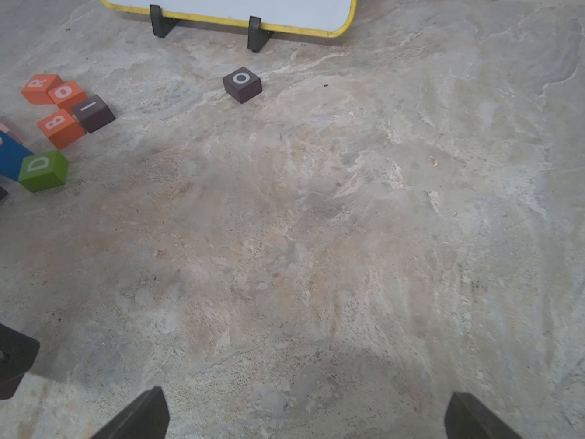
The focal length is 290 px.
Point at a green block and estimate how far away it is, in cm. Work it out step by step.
Position in the image: (42, 169)
Edge pixels: (38, 154), (47, 188)
Size in the image = sqrt((47 - 38)^2 + (188 - 154)^2) = 35 px
Actual size ≈ 3.2 cm
Depth = focal length * actual size / size in the image = 290 * 3.2 / 35 = 26.5 cm
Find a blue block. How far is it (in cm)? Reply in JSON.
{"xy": [4, 159], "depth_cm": 27.7}
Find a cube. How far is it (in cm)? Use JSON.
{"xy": [92, 112], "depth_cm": 30.5}
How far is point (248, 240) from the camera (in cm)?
23.8
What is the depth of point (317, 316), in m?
0.20
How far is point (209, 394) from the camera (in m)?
0.18
